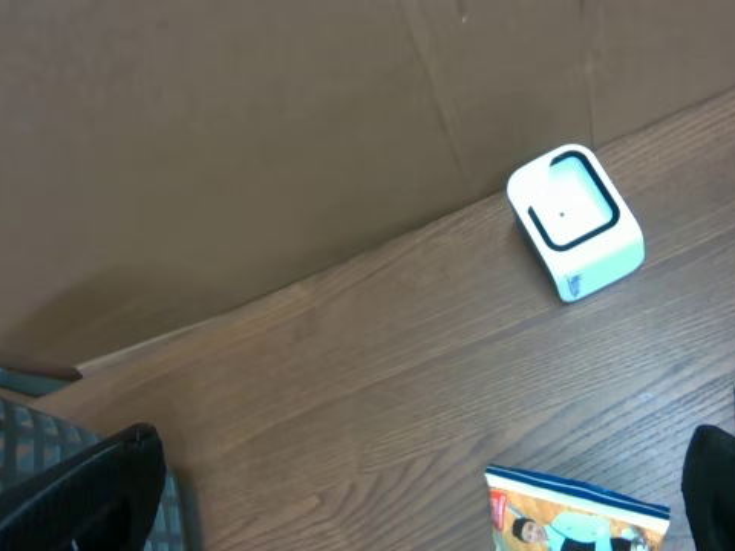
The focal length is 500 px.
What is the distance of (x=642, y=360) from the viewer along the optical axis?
429mm

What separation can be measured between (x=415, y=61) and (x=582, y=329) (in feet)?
0.96

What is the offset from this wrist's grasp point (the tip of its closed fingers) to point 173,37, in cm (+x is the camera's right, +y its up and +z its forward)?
(-15.3, 21.2, 29.2)

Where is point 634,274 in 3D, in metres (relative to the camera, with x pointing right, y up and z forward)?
(0.264, 0.001, 0.468)

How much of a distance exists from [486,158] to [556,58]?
0.407 feet

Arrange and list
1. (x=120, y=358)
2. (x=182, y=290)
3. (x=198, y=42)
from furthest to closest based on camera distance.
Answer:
(x=120, y=358) → (x=182, y=290) → (x=198, y=42)

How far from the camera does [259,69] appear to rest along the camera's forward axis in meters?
0.42

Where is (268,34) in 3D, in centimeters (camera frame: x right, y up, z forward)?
(-7.6, 18.7, 39.4)

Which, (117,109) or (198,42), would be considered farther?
(117,109)

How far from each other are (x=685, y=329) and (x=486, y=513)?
0.802 feet

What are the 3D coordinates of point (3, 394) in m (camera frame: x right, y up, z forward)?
(-0.519, -0.171, 0.761)

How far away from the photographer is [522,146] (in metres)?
0.53

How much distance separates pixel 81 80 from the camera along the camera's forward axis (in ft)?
1.33

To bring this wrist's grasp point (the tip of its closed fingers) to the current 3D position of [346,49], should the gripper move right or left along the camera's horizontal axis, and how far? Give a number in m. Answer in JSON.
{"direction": "left", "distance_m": 0.025}

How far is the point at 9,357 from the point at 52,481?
779 millimetres

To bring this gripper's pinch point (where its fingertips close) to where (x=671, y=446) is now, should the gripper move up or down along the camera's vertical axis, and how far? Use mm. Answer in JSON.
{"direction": "down", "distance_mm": 109}

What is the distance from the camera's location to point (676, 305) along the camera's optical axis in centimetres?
43.8

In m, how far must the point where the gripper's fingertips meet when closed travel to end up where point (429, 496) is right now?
0.40

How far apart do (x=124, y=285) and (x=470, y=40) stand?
480mm

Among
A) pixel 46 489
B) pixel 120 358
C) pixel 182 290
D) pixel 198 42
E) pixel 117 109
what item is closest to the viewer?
pixel 46 489

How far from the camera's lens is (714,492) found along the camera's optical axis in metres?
0.07

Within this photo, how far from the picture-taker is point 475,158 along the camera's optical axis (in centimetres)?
53.6

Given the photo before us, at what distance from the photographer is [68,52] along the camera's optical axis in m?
0.39

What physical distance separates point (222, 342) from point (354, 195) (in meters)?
0.26

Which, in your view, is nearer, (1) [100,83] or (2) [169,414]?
(1) [100,83]

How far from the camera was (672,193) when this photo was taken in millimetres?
487

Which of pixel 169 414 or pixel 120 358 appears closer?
pixel 169 414
